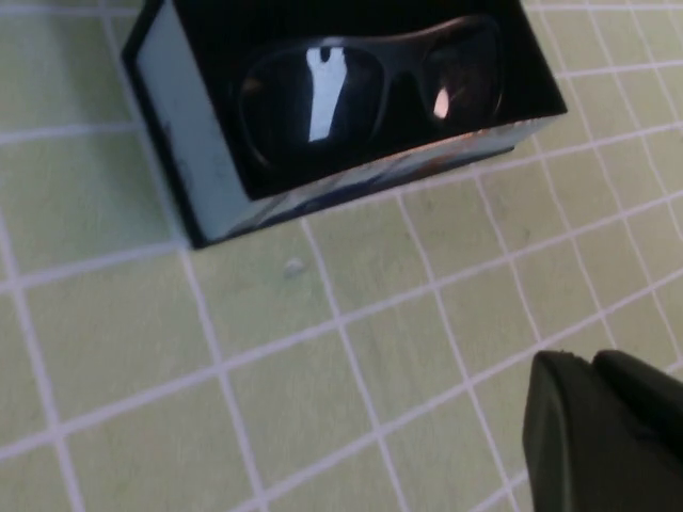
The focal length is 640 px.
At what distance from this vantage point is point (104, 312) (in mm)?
173

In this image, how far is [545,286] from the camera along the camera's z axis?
259mm

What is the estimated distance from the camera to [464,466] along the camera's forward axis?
0.710 ft

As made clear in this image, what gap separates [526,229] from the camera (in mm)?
262

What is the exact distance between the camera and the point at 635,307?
28.2 centimetres

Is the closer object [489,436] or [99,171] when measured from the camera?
[99,171]

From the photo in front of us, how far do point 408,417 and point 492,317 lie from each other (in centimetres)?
5.4

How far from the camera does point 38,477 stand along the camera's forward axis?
0.511 feet

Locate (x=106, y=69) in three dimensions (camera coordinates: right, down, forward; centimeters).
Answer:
(-6.8, -5.7, 19.0)

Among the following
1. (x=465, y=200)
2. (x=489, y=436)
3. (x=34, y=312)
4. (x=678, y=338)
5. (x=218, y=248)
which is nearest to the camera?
(x=34, y=312)

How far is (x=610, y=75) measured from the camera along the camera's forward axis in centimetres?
32.0

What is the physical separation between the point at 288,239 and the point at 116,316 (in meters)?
0.059

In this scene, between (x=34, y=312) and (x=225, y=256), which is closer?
(x=34, y=312)

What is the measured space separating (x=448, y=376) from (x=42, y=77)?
15.6 centimetres

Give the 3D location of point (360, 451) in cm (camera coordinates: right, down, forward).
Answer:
(0.7, 5.8, 19.9)

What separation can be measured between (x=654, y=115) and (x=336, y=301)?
0.718 feet

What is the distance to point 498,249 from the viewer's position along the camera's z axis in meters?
0.251

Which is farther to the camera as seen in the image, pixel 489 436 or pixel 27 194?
pixel 489 436

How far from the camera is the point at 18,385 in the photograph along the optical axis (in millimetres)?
159

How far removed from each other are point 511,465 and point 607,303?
0.090 meters

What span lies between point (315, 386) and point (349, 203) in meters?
0.066

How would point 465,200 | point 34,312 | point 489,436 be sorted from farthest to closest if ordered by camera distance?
1. point 465,200
2. point 489,436
3. point 34,312

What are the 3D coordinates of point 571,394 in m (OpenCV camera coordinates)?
(0.034, 0.019, 0.094)
